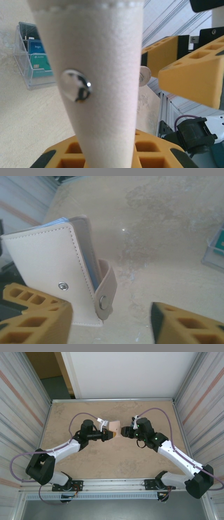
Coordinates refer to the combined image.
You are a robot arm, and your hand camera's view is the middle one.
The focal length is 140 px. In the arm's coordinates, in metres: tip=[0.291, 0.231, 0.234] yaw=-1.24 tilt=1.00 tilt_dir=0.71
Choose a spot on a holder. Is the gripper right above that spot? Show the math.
Holder: at (49, 264)
Going straight down, the gripper lands at: (169, 318)
Error right in the image ≈ -0.048 m
Error up in the image ≈ 0.036 m
Image right, in the arm's axes = (cos(yaw), sin(yaw)) = (cos(-1.24), sin(-1.24)) = (0.325, -0.946)
Image up, in the arm's axes = (-sin(yaw), cos(yaw)) = (0.946, 0.325)
Move = error right × image right + error up × image up = -0.048 × (0.325, -0.946) + 0.036 × (0.946, 0.325) = (0.018, 0.057) m
Goal = tip + move = (0.291, 0.231) + (0.018, 0.057) = (0.309, 0.288) m
Distance to move = √(0.018² + 0.057²) = 0.060 m
Lined up (within 0.02 m)? 0.060 ≥ 0.02, so no
